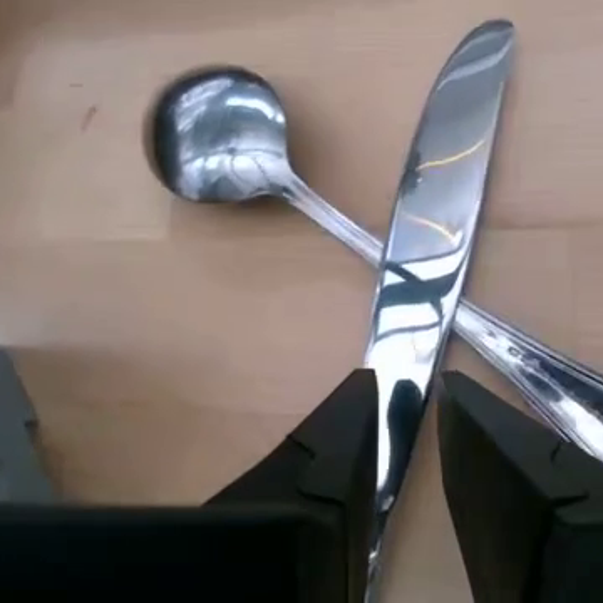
How far does the knife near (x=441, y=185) sit from the gripper fingertips?

5.2 centimetres

What's the image-vertical offset of the spoon from the gripper's line in the wrist camera?

up: 4.9 centimetres

gripper has to go right for the spoon? Write 1 for yes and 0 for no.

0

How deep is the spoon relative to the fingertips, in the gripper's pointing direction?

6.3 centimetres

